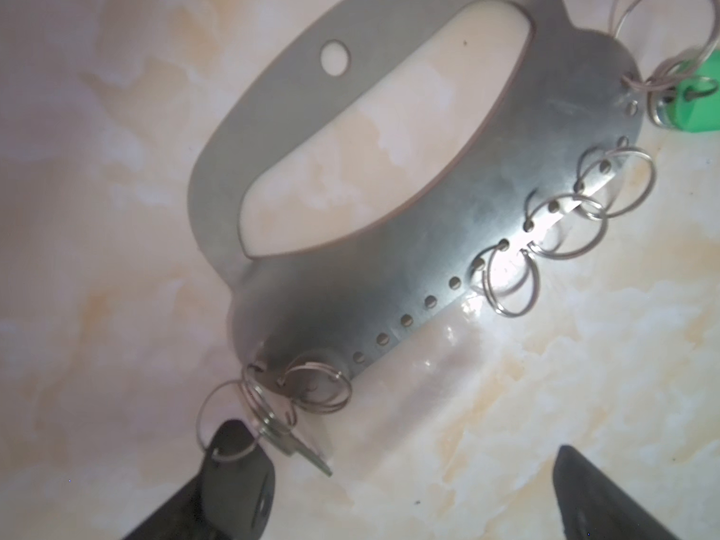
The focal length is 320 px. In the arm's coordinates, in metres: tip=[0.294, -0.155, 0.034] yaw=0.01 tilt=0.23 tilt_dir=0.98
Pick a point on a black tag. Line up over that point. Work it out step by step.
Black tag: at (236, 489)
Where the gripper would land: (384, 405)
Gap right in the picture: about -0.044 m
Gap up in the picture: about -0.002 m
Picture right, in the arm's axes = (cos(yaw), sin(yaw)) = (cos(0.01), sin(0.01)) = (1.000, 0.010)
Picture up, in the arm's axes = (-sin(yaw), cos(yaw)) = (-0.010, 1.000)
Move = gap right * picture right + gap up * picture up = -0.044 * (1.000, 0.010) + (-0.002) * (-0.010, 1.000) = (-0.044, -0.002) m
Target = tip + move = (0.294, -0.155) + (-0.044, -0.002) = (0.250, -0.157) m
Distance to move = sqrt((-0.044)^2 + (-0.002)^2) = 0.044 m
Lined up before moving (within 0.02 m)? 0.044 >= 0.02, so no
